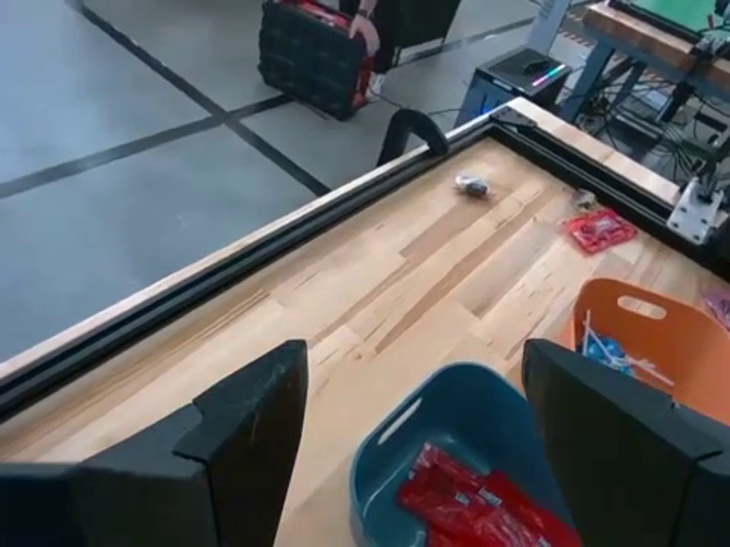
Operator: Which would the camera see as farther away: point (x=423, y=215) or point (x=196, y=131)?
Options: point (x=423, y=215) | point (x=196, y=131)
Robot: point (x=196, y=131)
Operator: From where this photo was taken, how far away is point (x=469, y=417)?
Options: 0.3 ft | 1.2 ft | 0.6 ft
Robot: 1.2 ft
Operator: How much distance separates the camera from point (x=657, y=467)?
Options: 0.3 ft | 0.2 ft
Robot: 0.2 ft
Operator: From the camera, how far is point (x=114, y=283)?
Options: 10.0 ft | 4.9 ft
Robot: 4.9 ft
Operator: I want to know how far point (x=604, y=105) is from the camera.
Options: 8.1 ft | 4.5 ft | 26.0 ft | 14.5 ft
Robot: 8.1 ft
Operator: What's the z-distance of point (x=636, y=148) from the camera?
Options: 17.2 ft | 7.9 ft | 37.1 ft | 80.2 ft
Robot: 7.9 ft
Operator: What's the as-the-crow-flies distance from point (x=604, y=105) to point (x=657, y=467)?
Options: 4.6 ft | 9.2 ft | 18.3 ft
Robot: 9.2 ft
